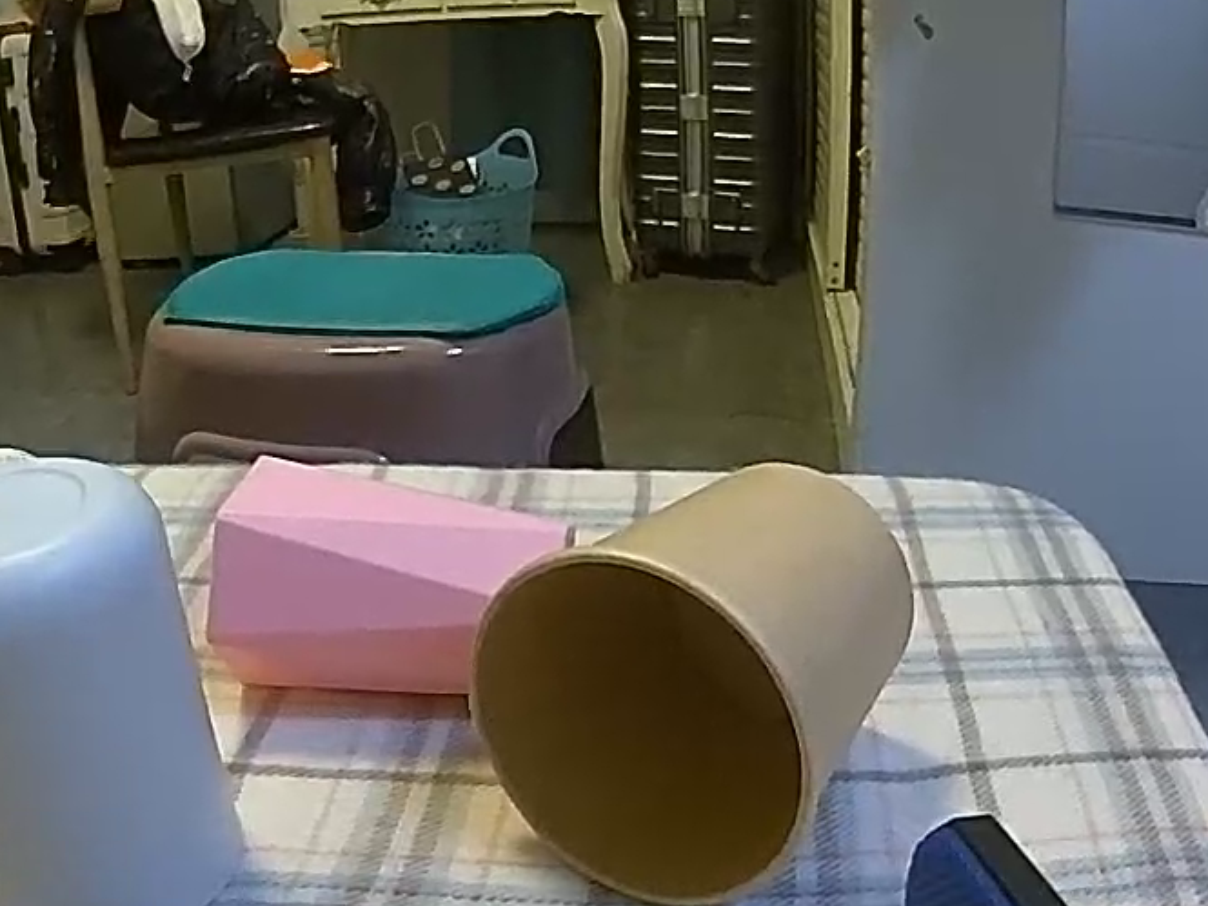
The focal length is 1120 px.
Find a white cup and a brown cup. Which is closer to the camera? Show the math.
White cup: pixel (28, 603), depth ≈ 20.7 cm
Brown cup: pixel (674, 685), depth ≈ 29.7 cm
Compare the depths: 20.7 < 29.7
Answer: white cup
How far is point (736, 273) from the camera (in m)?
2.345
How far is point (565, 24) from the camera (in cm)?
231.4
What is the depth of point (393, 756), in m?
0.303
